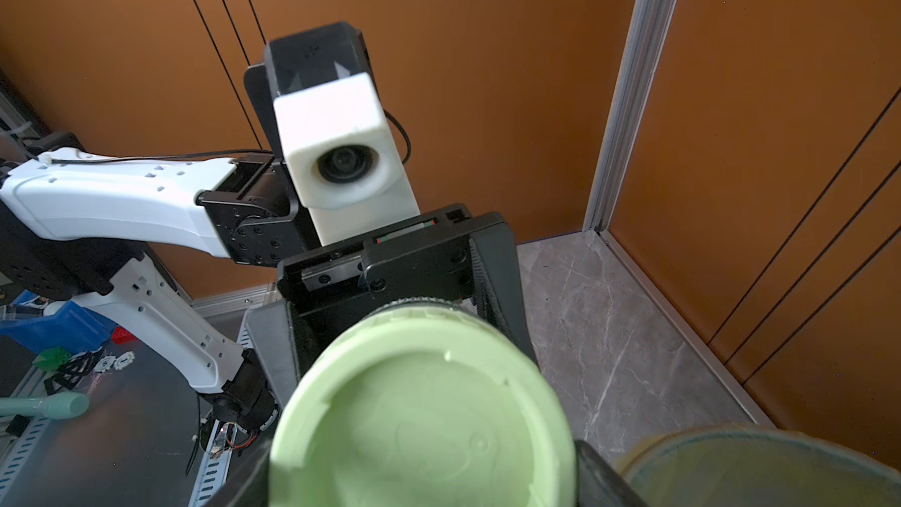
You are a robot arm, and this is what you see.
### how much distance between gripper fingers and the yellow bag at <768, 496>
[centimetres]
32.0 centimeters.

